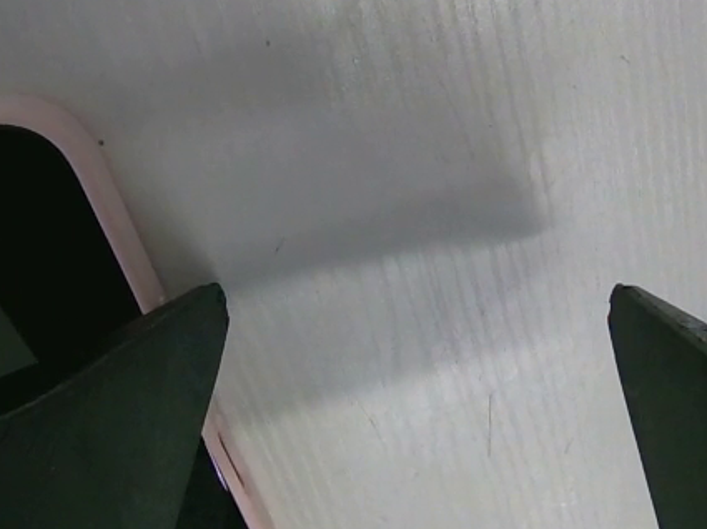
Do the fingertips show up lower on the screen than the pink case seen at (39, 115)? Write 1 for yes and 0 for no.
1
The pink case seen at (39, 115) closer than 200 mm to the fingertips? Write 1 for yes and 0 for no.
1
